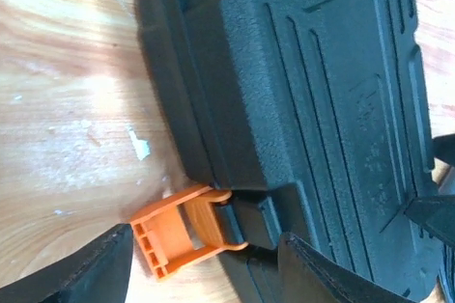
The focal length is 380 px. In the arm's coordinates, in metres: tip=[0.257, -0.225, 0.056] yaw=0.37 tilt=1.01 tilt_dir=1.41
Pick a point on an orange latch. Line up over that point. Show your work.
Orange latch: at (159, 231)
Spot straight below the gripper: (153, 225)
Offset right in the image: about 0.004 m
Offset up in the image: about -0.004 m
Image right, in the arm's axes = (cos(yaw), sin(yaw)) = (cos(0.37), sin(0.37)) = (0.932, 0.362)
Image up, in the arm's axes = (-sin(yaw), cos(yaw)) = (-0.362, 0.932)
Move = offset right * image right + offset up * image up = 0.004 * (0.932, 0.362) + (-0.004) * (-0.362, 0.932) = (0.005, -0.002) m
Goal = tip + move = (0.257, -0.225) + (0.005, -0.002) = (0.262, -0.227) m
Length of the move = sqrt(0.005^2 + (-0.002)^2) = 0.005 m
Lined up before moving (within 0.02 m)? 0.005 < 0.02, so yes
